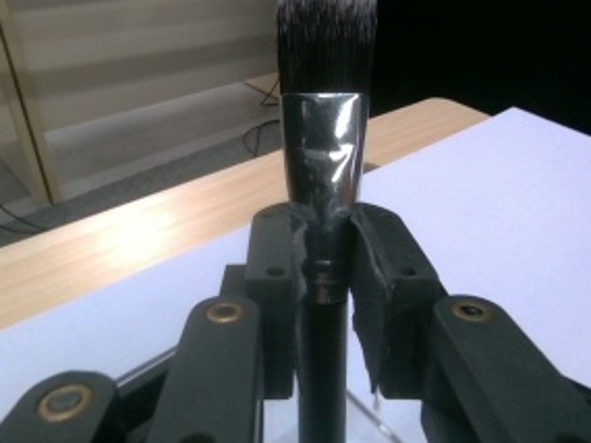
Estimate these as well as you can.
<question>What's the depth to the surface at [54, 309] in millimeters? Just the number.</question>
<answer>250</answer>
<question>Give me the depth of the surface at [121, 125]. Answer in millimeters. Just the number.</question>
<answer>1792</answer>
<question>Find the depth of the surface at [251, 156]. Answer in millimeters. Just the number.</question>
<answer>1798</answer>
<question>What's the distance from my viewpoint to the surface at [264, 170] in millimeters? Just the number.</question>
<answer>427</answer>
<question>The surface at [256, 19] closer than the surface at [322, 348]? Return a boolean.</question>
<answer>False</answer>
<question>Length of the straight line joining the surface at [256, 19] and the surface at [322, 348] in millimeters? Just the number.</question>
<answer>1672</answer>
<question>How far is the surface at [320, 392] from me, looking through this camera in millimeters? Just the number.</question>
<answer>92</answer>
